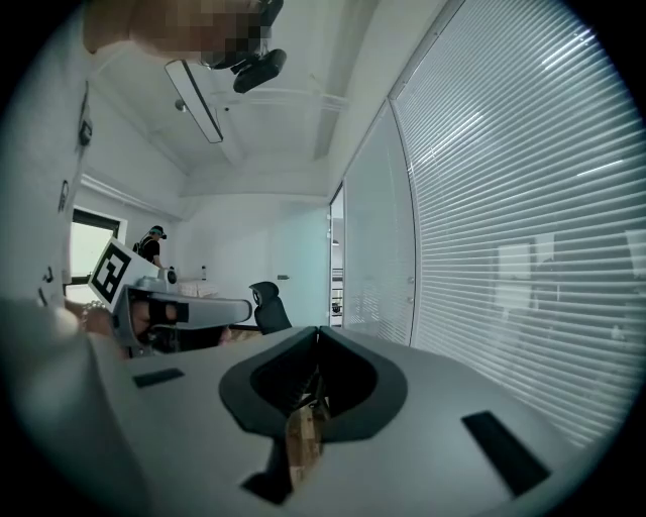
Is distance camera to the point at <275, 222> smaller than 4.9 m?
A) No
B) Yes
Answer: B)
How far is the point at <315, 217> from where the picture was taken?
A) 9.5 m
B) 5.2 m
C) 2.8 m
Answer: C)
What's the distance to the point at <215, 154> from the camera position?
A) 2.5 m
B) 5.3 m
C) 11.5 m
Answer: A)
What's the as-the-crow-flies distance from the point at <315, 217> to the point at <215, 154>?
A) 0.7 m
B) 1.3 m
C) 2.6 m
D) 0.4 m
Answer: C)
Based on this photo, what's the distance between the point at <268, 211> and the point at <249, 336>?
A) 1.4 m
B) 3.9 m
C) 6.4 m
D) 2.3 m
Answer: D)
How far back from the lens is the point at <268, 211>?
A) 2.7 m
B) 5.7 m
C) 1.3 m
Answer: A)
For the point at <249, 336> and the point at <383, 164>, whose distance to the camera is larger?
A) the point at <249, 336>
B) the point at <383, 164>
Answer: A)
